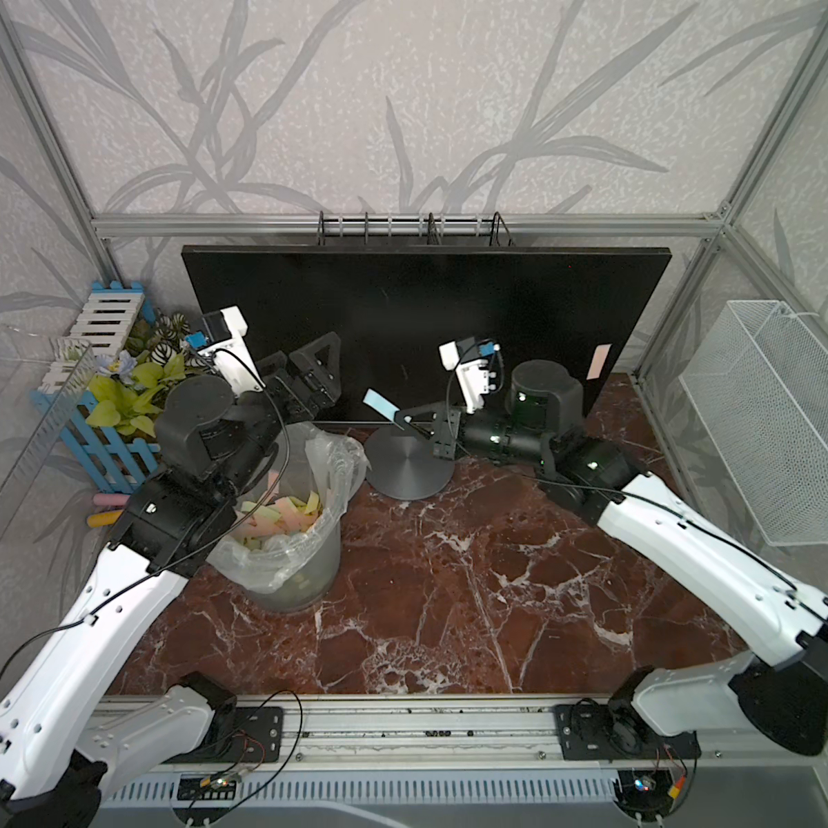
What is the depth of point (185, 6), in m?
0.730
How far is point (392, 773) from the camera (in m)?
0.724
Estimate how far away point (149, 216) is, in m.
0.960
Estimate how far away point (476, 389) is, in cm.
61.7
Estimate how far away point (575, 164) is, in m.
0.907
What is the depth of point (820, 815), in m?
0.706
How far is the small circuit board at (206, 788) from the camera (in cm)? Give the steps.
Edges: (176, 788), (236, 788)
True size ≈ 8.3 cm
Apparent size = 236 − 176 = 60 px
Focal length ≈ 510 px
Distance = focal length × true size / apparent size = 510 × 8.3 / 60 = 70.5 cm
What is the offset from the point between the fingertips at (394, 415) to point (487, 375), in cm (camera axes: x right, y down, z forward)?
11.2, -4.9, -4.6
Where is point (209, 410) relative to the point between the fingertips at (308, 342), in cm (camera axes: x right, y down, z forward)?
-5.8, 8.2, -18.1
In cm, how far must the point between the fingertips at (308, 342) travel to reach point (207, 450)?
21.4
